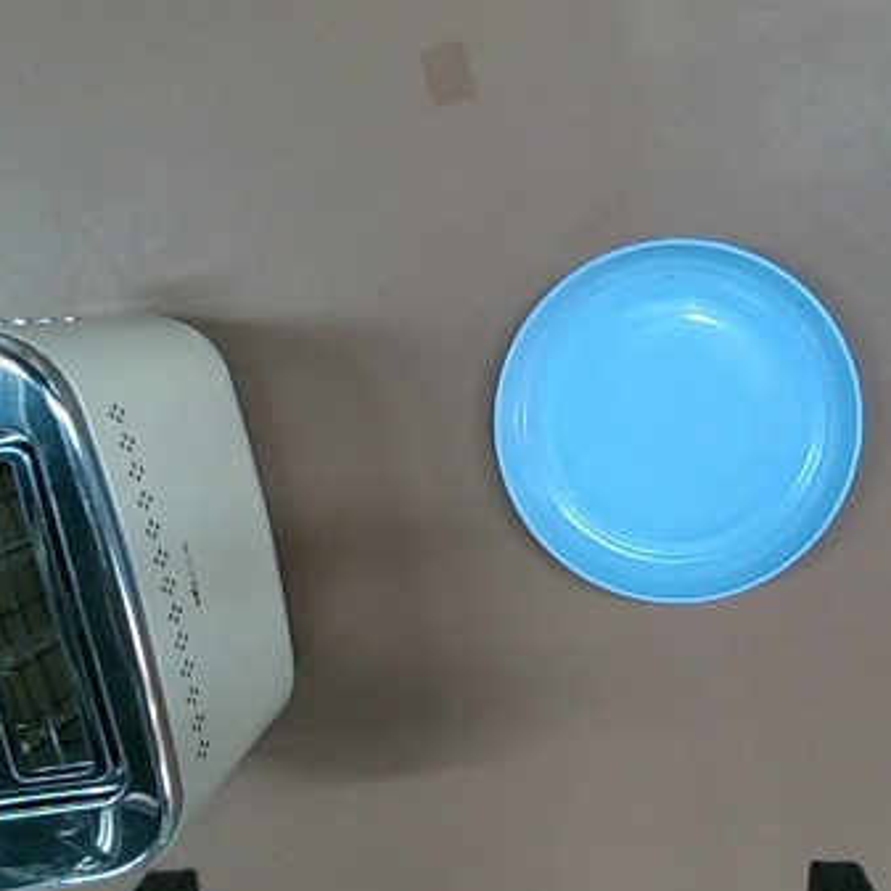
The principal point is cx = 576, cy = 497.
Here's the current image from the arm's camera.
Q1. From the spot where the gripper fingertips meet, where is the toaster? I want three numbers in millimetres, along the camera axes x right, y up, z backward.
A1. (-197, 75, -251)

